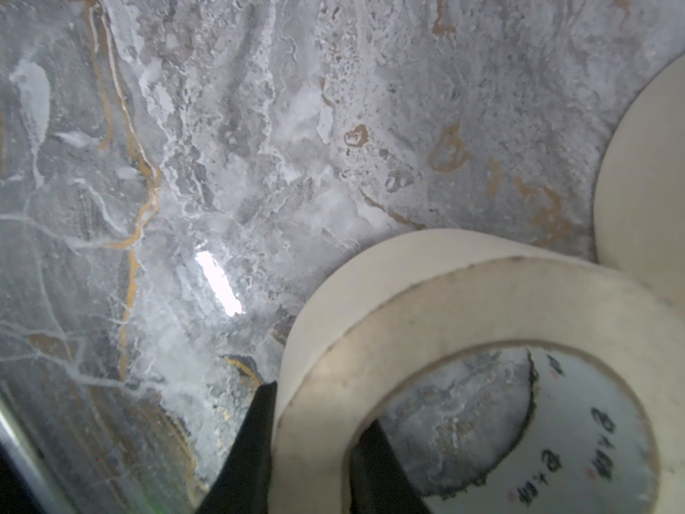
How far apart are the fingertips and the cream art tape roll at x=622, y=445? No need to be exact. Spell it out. nine centimetres
